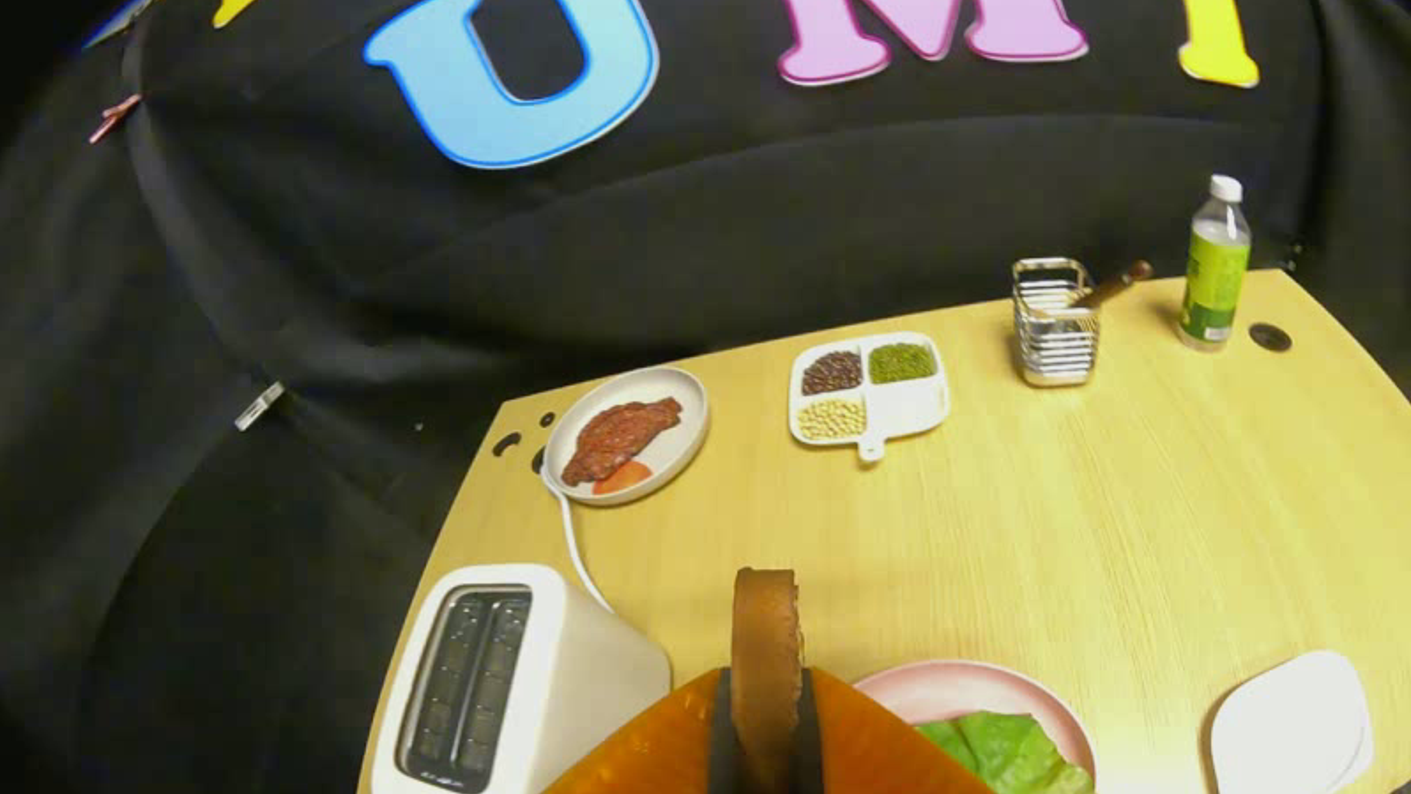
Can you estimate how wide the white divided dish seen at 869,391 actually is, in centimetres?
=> 16.3cm
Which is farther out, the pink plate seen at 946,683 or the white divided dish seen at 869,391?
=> the white divided dish
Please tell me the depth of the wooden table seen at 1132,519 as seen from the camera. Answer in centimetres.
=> 39.5cm
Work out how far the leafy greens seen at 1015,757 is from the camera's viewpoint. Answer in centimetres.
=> 27.2cm
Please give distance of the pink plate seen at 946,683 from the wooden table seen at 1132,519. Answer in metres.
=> 0.212m
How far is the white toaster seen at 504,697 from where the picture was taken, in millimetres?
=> 247mm
